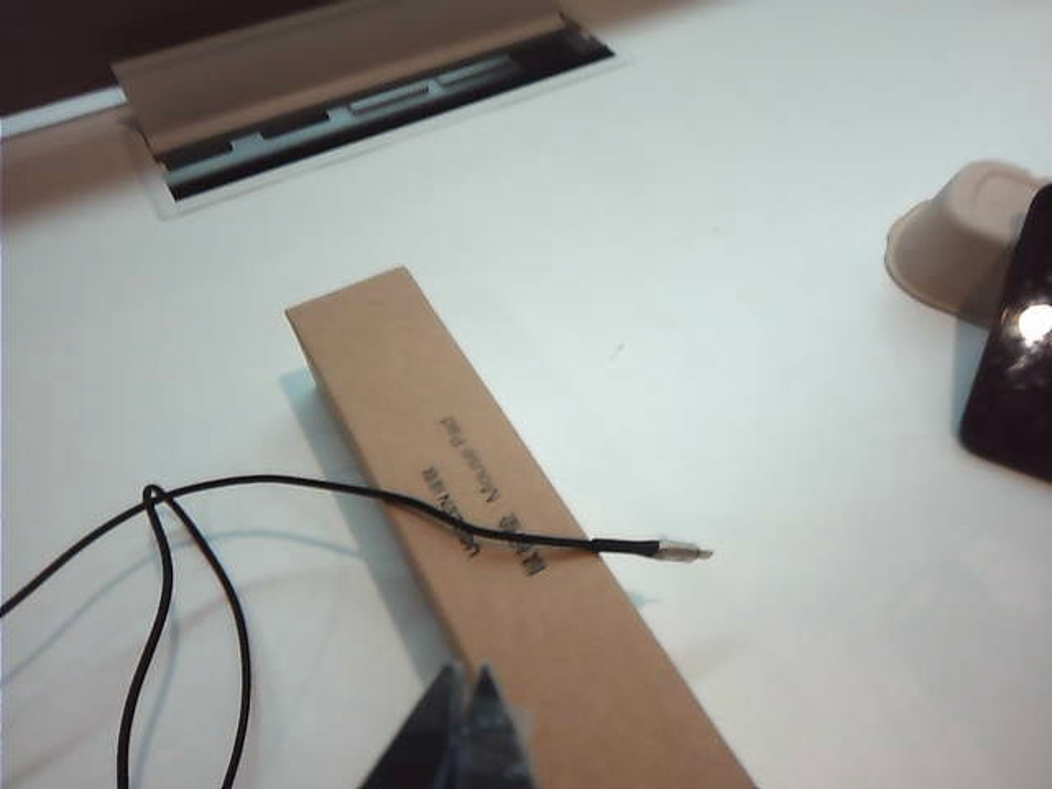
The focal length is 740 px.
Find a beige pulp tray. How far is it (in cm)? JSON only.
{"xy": [962, 247], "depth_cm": 45.5}
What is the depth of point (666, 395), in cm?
43.2
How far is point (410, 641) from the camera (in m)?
0.347
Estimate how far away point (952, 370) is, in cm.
44.3
